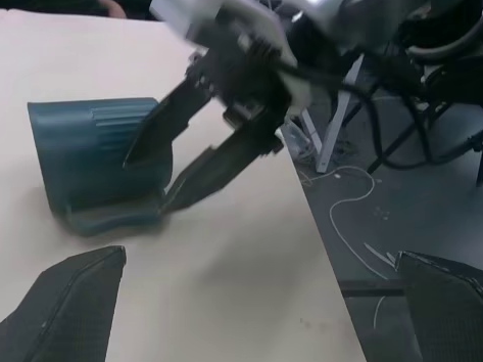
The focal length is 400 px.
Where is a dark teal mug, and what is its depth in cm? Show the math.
Pixel: (84, 138)
Edges: (94, 100), (116, 226)
Size in pixels = √((116 − 94)² + (226 − 100)²) = 128 px
Actual size ≈ 9.4 cm
Distance = focal length × actual size / size in pixels = 400 × 9.4 / 128 = 29.4 cm
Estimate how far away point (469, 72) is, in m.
0.312
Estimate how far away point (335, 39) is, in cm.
24.2
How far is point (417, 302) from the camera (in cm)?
9.2
